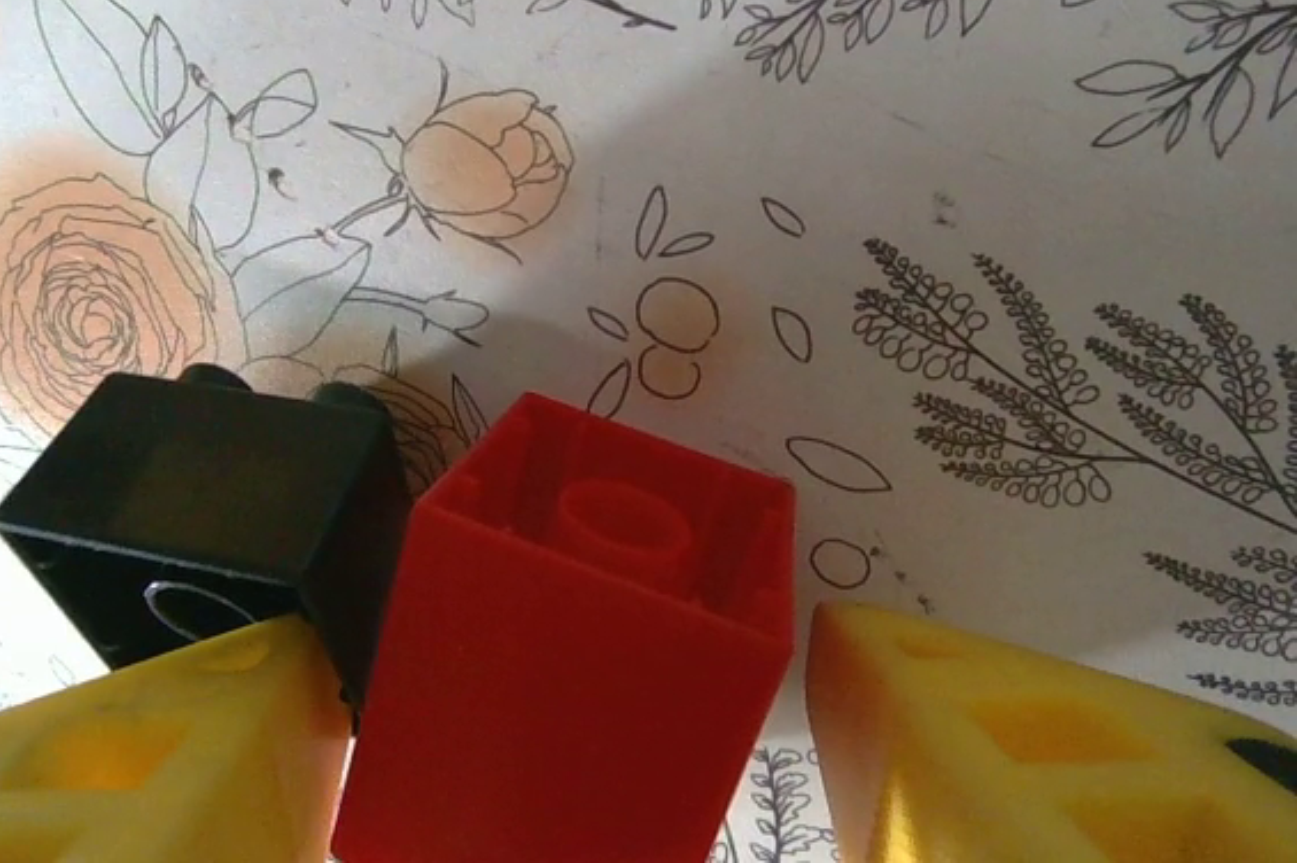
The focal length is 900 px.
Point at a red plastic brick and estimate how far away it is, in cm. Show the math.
Location: (586, 646)
Edge pixels: (387, 615), (767, 710)
Apparent span = √((767 - 387)² + (710 - 615)²) = 392 px
True span ≈ 3.1 cm
Distance from the camera = focal length · true span / apparent span = 900 · 3.1 / 392 = 7.1 cm
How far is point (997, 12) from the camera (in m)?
0.082
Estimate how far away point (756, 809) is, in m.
0.105
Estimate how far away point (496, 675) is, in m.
0.072
